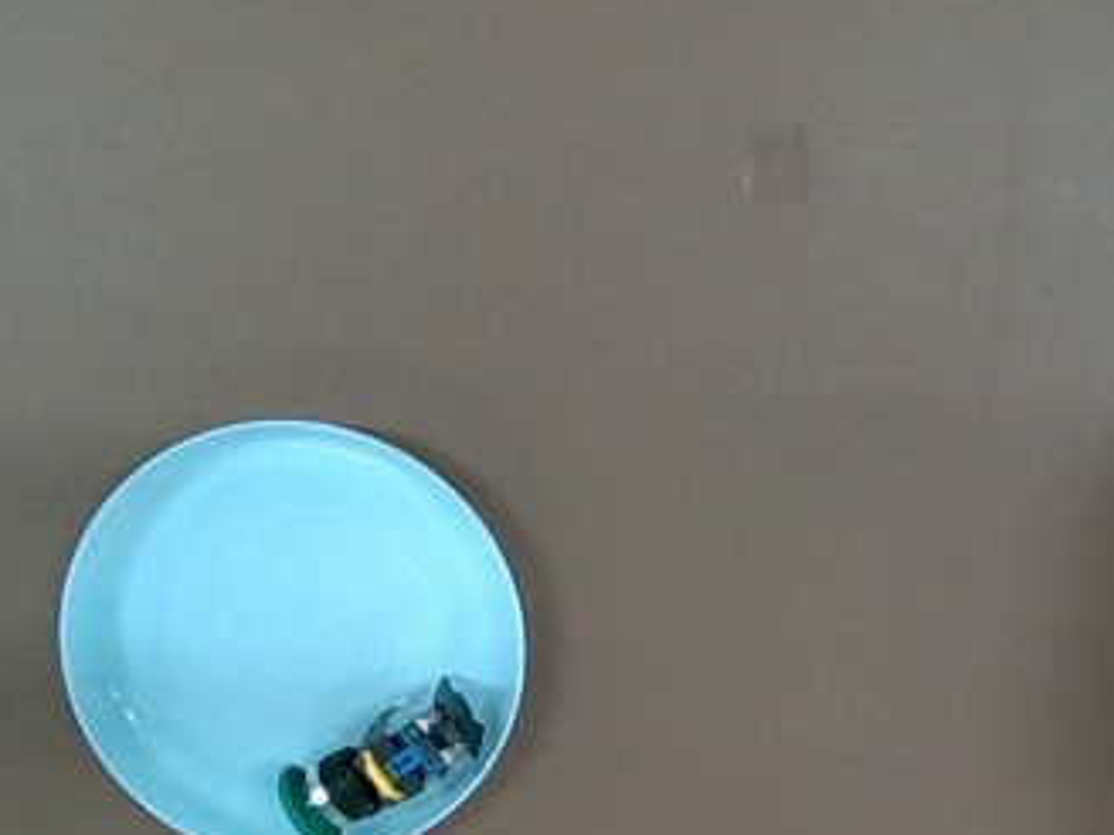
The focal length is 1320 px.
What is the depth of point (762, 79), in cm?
51.0
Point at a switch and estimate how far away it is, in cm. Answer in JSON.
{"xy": [392, 765], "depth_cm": 51.5}
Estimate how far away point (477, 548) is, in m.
0.533
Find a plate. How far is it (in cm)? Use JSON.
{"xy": [225, 599], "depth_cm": 53.7}
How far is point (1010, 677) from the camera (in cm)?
55.9
